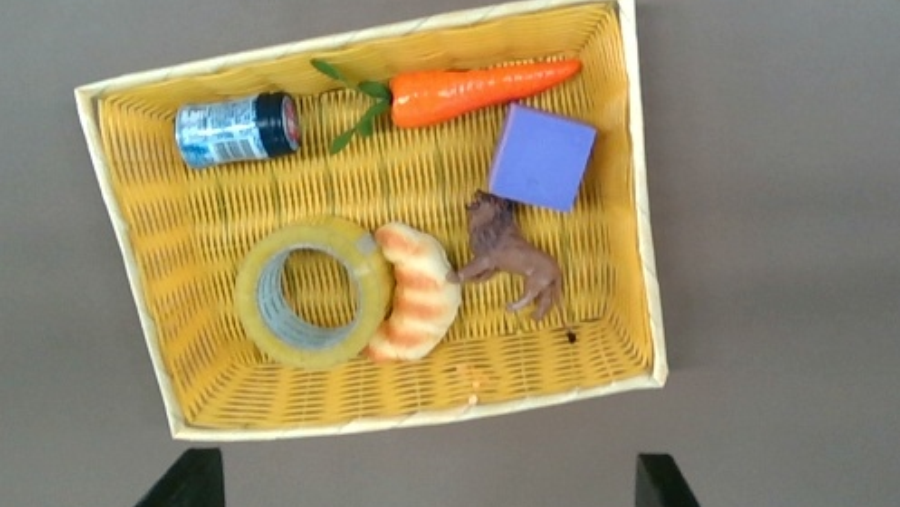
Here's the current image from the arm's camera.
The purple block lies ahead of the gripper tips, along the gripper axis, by 334 mm.
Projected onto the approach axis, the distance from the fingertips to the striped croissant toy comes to 373 mm.
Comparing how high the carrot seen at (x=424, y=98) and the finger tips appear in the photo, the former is higher.
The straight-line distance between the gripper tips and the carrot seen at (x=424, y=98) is 372 mm.
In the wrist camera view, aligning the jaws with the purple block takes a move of 57 mm to the right and 67 mm up.
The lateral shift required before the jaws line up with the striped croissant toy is 27 mm to the left.
